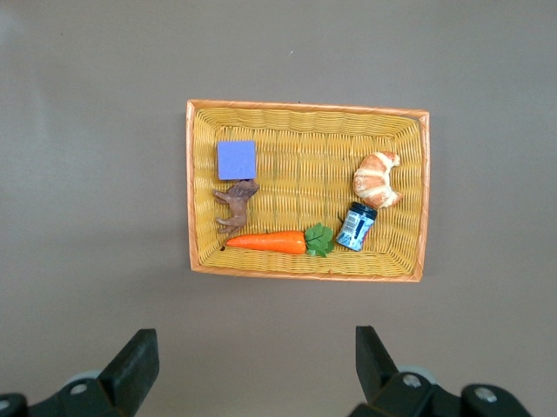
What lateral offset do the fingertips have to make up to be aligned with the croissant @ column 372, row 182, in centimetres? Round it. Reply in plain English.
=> The off-center distance of the croissant @ column 372, row 182 from the gripper centerline is 17 centimetres to the right.
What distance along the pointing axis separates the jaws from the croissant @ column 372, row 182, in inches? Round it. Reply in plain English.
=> Along the tool axis, the croissant @ column 372, row 182 sits beyond the tool tip by 16 inches.
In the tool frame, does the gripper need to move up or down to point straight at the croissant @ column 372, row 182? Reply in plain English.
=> To aim directly at the croissant @ column 372, row 182, the end effector must shift, in its own frame, up.
